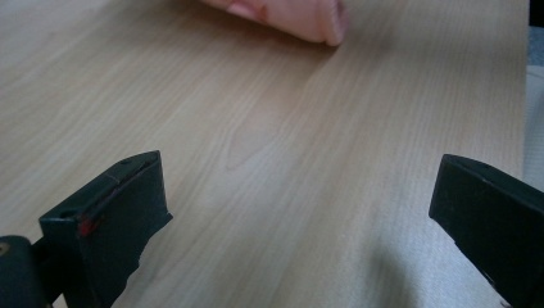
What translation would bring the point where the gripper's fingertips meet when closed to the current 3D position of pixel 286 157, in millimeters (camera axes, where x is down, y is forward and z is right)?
(-6, 32, -2)

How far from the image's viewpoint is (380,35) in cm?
20.0

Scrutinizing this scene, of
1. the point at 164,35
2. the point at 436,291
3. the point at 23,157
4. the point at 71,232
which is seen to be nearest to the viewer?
the point at 71,232

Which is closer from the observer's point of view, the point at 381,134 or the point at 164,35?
the point at 381,134

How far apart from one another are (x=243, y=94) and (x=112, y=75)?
10.3cm

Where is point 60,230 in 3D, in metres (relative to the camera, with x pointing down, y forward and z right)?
(0.015, 0.056, -0.043)

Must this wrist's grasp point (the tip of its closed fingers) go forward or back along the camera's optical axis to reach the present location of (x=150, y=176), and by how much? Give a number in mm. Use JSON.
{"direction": "back", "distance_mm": 31}

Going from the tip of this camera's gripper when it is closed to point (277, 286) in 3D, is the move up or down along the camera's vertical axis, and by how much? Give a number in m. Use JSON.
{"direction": "down", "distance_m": 0.045}

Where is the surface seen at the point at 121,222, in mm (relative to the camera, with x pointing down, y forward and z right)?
(17, 70, -38)

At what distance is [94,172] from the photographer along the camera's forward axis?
0.15 metres

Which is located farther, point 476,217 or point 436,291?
point 436,291

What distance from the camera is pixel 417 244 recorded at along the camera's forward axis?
4.48 inches

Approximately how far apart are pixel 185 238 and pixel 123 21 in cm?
21.9

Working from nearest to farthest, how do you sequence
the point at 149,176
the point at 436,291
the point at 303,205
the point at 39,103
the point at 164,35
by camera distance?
the point at 149,176 → the point at 436,291 → the point at 303,205 → the point at 39,103 → the point at 164,35

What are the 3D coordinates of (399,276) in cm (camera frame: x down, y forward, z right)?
(4.7, 10.7, 4.9)

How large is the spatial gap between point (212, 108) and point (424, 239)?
131mm

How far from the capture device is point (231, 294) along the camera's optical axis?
4.30 inches

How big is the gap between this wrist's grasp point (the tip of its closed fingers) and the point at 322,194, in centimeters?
2.5

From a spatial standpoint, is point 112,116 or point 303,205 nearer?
point 303,205

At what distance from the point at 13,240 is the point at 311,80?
0.520 feet

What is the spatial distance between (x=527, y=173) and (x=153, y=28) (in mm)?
271

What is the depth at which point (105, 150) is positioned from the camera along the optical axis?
0.16 metres

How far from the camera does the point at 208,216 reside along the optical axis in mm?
130

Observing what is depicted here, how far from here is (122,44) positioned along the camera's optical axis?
0.23 meters

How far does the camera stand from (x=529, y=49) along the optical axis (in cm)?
18.7

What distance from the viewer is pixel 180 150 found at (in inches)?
6.08

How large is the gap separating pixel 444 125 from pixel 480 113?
2.2 cm
